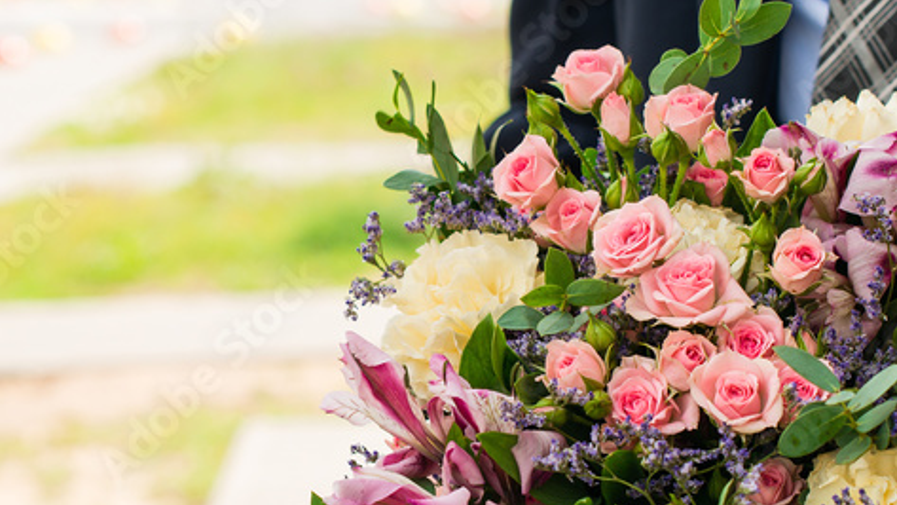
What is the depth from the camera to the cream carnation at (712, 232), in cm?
128.2
